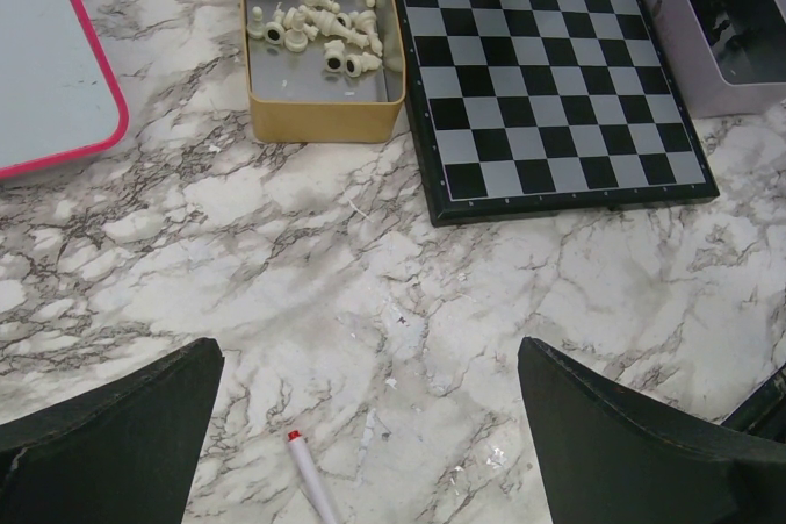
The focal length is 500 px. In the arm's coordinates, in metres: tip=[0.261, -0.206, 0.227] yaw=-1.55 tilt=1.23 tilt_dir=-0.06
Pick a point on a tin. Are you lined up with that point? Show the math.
Tin: at (325, 116)
Going straight down, the gripper lands at: (314, 417)
Error right in the image ≈ -0.006 m, ignoring height (the point only appears right of the landing spot because of the viewpoint)
Error up in the image ≈ 0.214 m
Image right, in the arm's axes = (cos(yaw), sin(yaw)) = (cos(-1.55), sin(-1.55)) = (0.021, -1.000)
Image up, in the arm's axes = (-sin(yaw), cos(yaw)) = (1.000, 0.021)
Move = error right × image right + error up × image up = -0.006 × (0.021, -1.000) + 0.214 × (1.000, 0.021) = (0.214, 0.010) m
Target = tip + move = (0.261, -0.206) + (0.214, 0.010) = (0.475, -0.196) m
Length of the move = √(0.214² + 0.010²) = 0.214 m
Lined up (within 0.02 m)? 0.214 ≥ 0.02, so no
